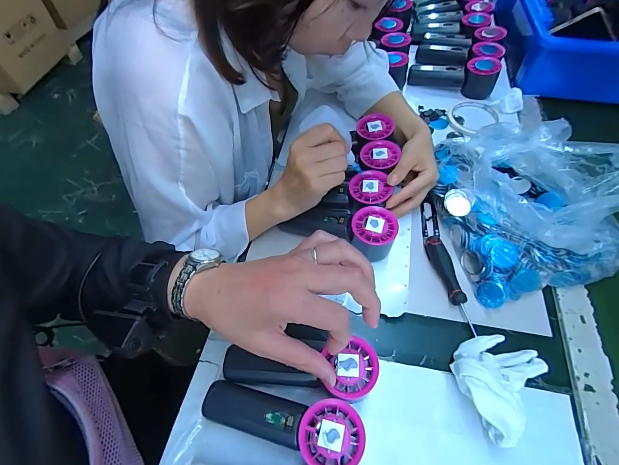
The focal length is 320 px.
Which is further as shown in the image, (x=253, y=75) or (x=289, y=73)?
(x=289, y=73)

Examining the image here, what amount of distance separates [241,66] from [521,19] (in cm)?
80.9

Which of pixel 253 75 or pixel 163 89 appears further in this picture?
pixel 253 75

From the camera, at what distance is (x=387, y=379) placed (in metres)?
0.346

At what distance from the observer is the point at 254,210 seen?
1.348ft

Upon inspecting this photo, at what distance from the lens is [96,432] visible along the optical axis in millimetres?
365

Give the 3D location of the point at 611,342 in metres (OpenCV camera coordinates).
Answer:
(0.346, 0.126, 0.365)

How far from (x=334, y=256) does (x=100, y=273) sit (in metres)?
0.224

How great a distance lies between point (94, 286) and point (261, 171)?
0.896 ft

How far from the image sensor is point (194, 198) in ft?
1.281

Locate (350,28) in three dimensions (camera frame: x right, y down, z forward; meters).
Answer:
(0.038, -0.189, 0.295)

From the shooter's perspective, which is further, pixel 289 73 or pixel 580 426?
pixel 289 73

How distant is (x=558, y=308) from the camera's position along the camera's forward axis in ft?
1.264

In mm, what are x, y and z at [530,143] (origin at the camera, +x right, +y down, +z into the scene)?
(299, -120, 428)

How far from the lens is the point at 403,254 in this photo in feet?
1.401

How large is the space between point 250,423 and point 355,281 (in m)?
0.174

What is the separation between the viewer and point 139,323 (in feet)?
0.895

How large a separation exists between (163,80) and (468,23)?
671mm

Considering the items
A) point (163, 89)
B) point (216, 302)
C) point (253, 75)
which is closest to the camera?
point (216, 302)

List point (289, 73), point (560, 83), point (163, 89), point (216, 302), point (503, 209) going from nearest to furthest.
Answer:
1. point (216, 302)
2. point (163, 89)
3. point (503, 209)
4. point (289, 73)
5. point (560, 83)

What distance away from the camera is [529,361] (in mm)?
333

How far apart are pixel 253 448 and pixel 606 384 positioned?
377mm

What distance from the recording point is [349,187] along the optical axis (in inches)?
16.85
